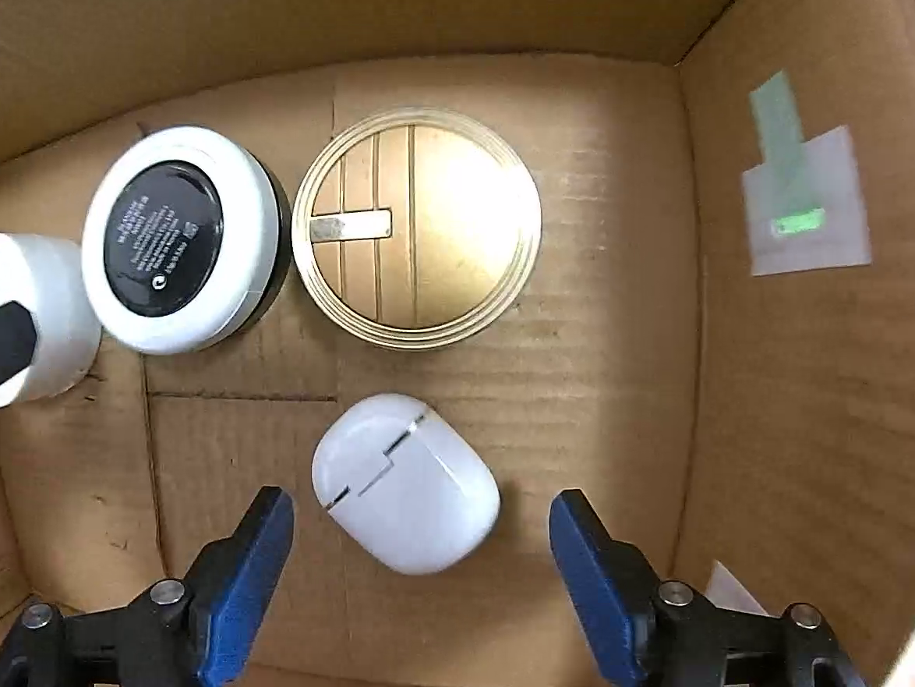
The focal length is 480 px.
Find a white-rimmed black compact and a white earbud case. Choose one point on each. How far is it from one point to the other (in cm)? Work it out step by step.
White-rimmed black compact: pixel (182, 240), depth ≈ 12.5 cm
White earbud case: pixel (404, 486), depth ≈ 12.8 cm
Offset in the image plane ≈ 9.5 cm
Depth offset = 12.8 - 12.5 = 0.3 cm
Distance = sqrt(offset in the image plane^2 + depth offset^2) = sqrt(9.5^2 + 0.3^2) = 9.5 cm
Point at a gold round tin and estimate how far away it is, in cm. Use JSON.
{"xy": [420, 228], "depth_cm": 11.3}
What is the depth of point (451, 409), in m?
0.15
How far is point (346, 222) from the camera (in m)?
0.12
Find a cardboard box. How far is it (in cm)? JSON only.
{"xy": [814, 388], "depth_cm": 8.0}
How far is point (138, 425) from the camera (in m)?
0.17
